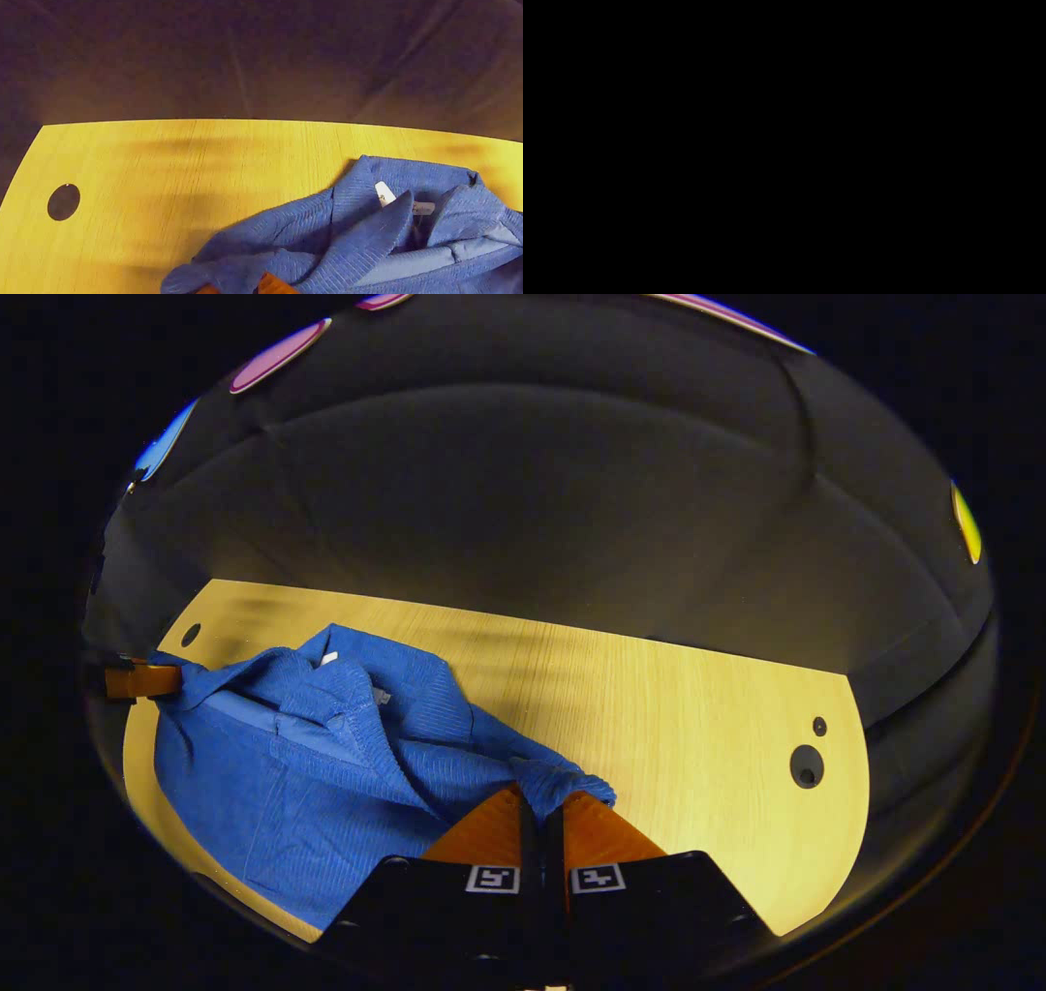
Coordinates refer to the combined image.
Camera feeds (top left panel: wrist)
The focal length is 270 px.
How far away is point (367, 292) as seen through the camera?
0.448 ft

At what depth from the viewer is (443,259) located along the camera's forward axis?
145 millimetres

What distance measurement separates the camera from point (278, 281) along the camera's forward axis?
11.4 centimetres

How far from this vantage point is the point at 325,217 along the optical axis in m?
0.18

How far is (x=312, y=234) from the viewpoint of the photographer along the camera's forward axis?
6.84 inches
